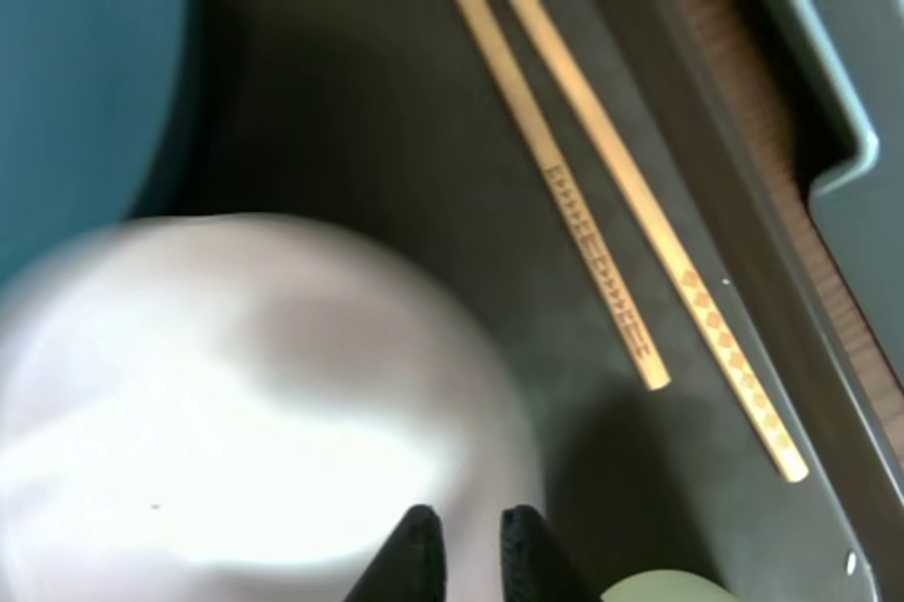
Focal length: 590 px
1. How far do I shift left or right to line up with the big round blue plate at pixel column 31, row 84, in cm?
13.0 to the left
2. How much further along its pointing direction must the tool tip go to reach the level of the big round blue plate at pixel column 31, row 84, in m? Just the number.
0.119
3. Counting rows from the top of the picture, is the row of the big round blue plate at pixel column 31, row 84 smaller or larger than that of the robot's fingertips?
smaller
